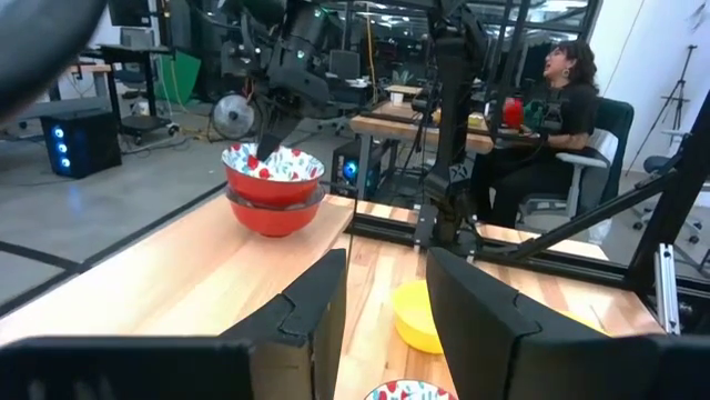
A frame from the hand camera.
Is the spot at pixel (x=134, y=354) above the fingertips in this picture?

Nope

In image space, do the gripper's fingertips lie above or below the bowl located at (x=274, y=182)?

Below

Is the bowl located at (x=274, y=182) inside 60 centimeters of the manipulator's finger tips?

Yep

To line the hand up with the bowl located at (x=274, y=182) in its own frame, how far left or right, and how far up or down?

10.2 centimeters left, then 5.9 centimeters down

